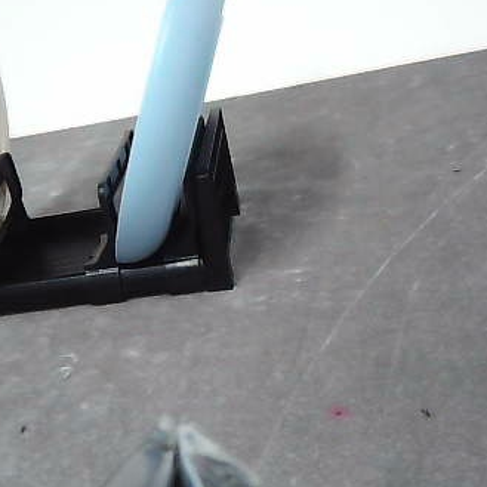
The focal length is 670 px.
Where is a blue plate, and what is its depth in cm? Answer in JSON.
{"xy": [170, 110], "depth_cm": 32.9}
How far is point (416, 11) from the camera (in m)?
0.676
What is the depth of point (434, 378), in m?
0.308
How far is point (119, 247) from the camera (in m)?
0.405
